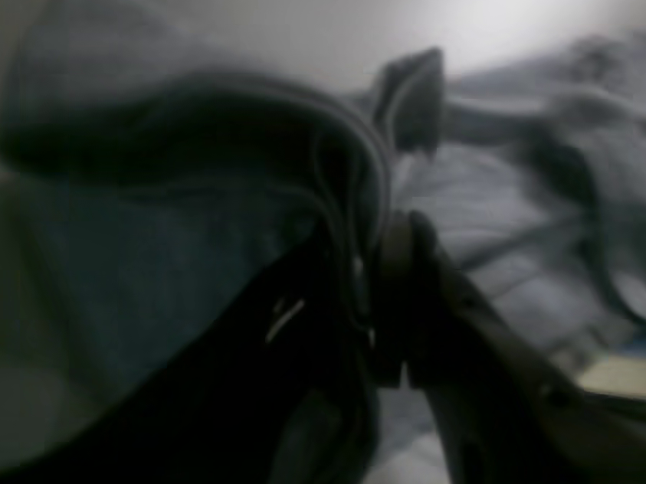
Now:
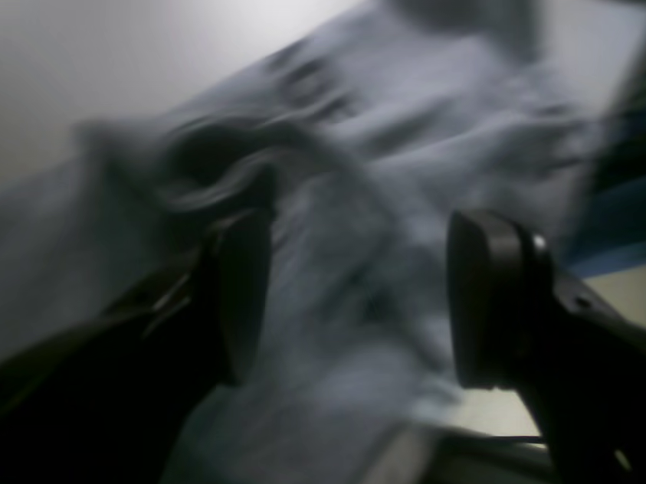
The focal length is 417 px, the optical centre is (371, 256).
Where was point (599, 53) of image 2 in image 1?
out of view
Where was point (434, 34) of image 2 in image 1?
out of view
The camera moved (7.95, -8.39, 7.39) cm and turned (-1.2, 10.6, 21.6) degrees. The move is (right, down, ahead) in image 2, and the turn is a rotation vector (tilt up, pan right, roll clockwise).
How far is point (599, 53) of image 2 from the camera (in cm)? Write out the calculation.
Same point in image 1: out of view, so can't triangulate
Estimated depth ≈ 37.5 cm
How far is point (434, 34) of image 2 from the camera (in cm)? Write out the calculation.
Same point in image 1: out of view, so can't triangulate
Estimated depth ≈ 28.4 cm
